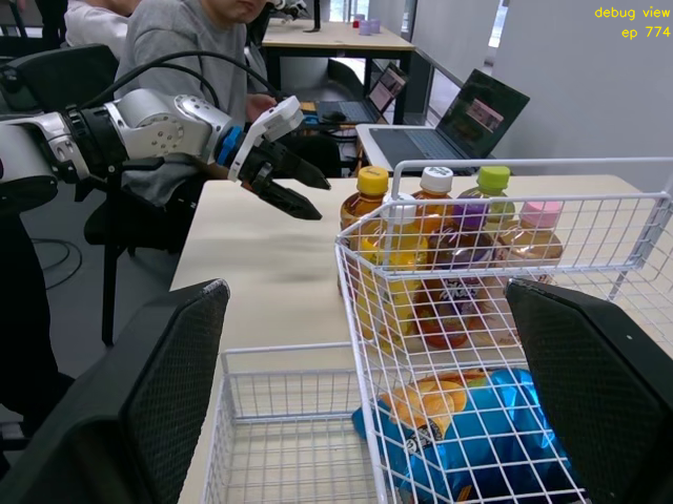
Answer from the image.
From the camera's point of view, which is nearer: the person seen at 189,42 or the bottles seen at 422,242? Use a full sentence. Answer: The nearer to the camera, of the person seen at 189,42 and the bottles seen at 422,242, is the bottles.
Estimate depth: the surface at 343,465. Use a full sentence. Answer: The surface at 343,465 lies at roughly 34.7 cm from the camera.
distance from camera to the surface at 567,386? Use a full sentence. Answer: The estimated depth of the surface at 567,386 from the camera is 7.7 cm.
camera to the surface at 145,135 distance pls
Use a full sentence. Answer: The distance between the lens and the surface at 145,135 is 41.1 cm.
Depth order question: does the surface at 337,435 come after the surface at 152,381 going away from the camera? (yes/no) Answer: yes
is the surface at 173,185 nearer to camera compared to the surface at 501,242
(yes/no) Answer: no
